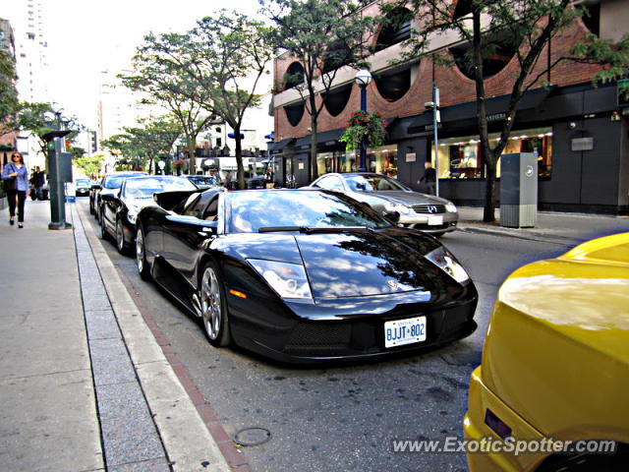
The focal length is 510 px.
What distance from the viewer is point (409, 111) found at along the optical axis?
25.6 meters

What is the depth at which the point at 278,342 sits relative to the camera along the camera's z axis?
11.4 ft

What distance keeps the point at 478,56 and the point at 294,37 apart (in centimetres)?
1160

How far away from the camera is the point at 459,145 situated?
2247 cm

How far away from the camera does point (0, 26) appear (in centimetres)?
5638

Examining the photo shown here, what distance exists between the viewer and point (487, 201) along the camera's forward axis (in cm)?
1479

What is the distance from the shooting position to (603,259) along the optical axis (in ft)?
5.98

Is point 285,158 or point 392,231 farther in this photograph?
point 285,158

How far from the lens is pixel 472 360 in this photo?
3.83m

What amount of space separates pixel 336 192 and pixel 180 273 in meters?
1.90

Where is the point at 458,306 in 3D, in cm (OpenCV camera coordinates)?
(106, 52, 376)

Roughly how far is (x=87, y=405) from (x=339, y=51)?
23.6 metres

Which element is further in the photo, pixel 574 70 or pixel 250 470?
pixel 574 70

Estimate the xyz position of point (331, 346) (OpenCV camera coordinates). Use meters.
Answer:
(0.11, 0.74, 3.41)

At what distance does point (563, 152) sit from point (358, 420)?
55.8ft

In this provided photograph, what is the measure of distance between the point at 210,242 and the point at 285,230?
2.14 feet

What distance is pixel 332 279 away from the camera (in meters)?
3.64

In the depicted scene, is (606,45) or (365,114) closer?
(606,45)

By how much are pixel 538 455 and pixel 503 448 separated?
0.49ft

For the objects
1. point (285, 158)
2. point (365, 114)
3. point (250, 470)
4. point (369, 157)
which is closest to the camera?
point (250, 470)

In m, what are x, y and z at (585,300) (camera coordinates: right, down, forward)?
(0.74, 0.17, 1.39)

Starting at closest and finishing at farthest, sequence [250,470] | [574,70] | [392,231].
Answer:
[250,470], [392,231], [574,70]

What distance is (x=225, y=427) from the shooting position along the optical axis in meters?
2.96
